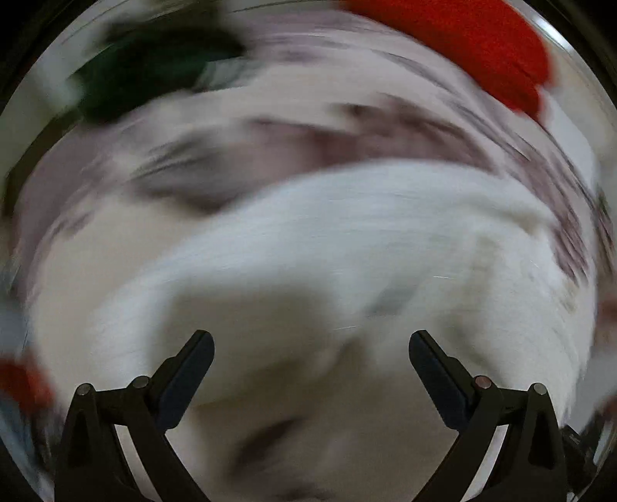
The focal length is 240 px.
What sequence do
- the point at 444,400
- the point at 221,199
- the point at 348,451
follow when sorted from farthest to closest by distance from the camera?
the point at 221,199 → the point at 348,451 → the point at 444,400

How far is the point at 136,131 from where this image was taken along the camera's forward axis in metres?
0.231

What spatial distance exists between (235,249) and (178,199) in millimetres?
88

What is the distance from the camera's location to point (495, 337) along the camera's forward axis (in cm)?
19.7

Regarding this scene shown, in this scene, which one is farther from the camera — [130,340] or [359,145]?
[359,145]

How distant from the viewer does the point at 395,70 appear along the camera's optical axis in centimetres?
33.4

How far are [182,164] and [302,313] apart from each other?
0.206 metres

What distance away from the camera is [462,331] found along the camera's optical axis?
0.195m

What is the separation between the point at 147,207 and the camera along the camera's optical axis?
20.4 centimetres

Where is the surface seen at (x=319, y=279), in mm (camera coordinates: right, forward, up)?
(8, 198, -12)

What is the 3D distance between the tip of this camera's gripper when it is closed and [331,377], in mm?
81

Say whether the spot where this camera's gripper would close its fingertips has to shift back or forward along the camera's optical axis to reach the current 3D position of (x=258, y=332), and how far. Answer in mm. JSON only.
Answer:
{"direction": "forward", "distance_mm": 55}

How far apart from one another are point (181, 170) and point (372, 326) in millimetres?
251

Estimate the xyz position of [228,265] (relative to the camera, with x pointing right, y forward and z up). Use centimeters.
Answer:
(-7.1, 19.6, -0.1)

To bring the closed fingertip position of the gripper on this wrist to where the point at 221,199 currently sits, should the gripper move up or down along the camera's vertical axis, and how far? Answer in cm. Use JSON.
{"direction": "up", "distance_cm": 9.8}

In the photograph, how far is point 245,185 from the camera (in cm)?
21.8

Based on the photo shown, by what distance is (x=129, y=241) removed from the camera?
19.3cm

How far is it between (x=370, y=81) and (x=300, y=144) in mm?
218

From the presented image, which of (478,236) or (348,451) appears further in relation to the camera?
(478,236)

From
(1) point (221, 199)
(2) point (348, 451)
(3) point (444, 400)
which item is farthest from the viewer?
(1) point (221, 199)

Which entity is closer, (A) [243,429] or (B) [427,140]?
(A) [243,429]

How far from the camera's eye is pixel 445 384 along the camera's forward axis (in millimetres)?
74

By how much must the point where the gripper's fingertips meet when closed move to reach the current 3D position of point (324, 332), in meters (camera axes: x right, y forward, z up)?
(0.013, 0.060, -0.021)

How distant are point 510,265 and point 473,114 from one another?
0.365 m

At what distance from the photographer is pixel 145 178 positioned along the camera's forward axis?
212mm

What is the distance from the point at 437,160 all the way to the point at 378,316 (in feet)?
0.766

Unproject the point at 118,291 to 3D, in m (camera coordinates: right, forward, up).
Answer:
(-0.191, 0.178, -0.027)
